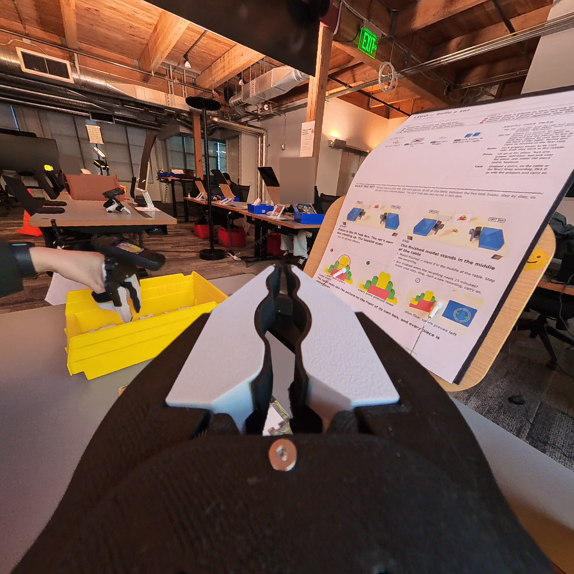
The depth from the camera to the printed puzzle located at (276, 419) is 15.2 inches.
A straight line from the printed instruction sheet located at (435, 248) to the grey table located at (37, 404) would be 25.5 inches long.
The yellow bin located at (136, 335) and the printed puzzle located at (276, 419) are 11.9 inches apart.
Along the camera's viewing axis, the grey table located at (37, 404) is 15.1 inches out.
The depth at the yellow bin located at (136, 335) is 18.0 inches.
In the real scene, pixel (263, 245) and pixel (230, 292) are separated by 111.6 inches, point to point.
